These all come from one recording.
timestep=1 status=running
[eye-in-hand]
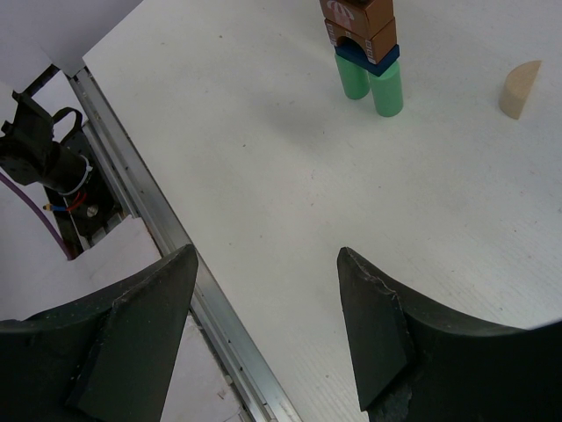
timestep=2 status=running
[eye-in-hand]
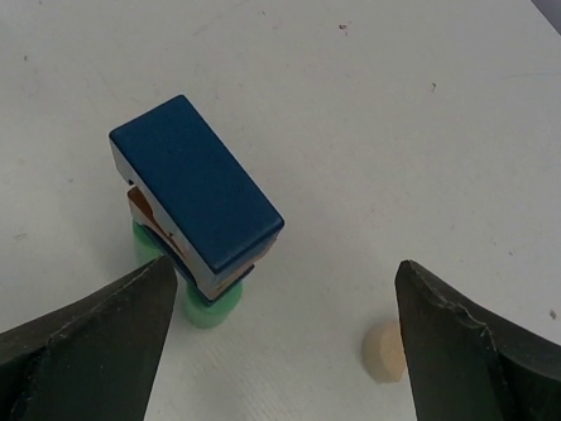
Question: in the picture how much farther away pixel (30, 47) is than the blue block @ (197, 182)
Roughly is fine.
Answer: 18 cm.

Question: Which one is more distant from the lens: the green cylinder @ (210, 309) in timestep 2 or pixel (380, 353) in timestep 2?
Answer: Pixel (380, 353) in timestep 2.

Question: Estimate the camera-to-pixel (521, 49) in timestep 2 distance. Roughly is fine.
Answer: 45 cm.

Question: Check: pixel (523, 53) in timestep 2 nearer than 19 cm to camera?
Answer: No.

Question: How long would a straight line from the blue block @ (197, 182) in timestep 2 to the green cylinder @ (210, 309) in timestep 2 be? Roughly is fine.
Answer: 11 cm.

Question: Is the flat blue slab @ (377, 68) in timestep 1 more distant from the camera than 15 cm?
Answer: Yes.

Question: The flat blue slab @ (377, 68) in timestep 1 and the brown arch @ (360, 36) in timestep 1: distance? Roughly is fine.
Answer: 4 cm.

